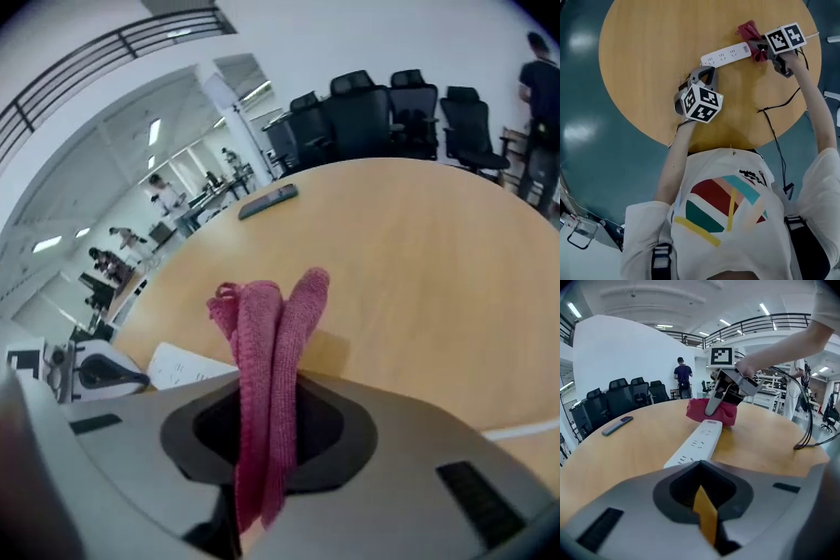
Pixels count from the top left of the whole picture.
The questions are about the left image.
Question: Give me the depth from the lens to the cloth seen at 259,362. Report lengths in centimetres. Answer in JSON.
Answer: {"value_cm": 7.7}

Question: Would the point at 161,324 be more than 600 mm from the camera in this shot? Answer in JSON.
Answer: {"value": false}

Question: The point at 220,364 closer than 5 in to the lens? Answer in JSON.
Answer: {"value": false}

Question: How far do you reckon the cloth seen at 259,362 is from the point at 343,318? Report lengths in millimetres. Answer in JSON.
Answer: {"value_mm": 105}

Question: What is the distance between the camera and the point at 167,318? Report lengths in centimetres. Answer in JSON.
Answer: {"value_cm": 27.8}

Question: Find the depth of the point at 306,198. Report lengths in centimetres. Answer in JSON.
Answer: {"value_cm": 35.8}

